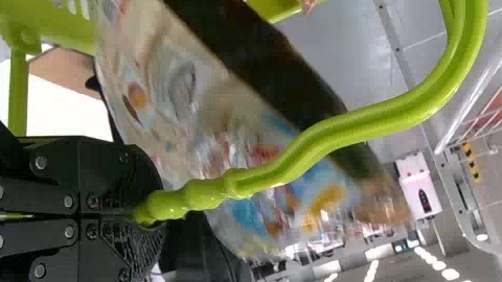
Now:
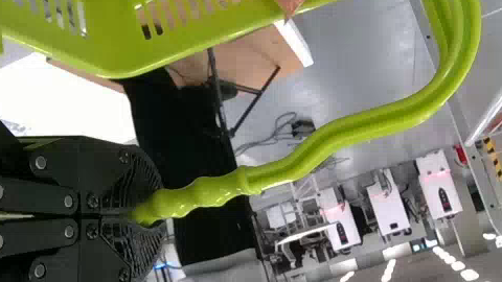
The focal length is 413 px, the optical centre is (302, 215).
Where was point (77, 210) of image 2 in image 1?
on the gripper
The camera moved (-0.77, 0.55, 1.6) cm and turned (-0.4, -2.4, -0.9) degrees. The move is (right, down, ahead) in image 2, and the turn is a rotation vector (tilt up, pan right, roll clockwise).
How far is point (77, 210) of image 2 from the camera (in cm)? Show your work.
Match in image 1: it moves with the camera, so can't triangulate
Estimated depth ~ 17.4 cm
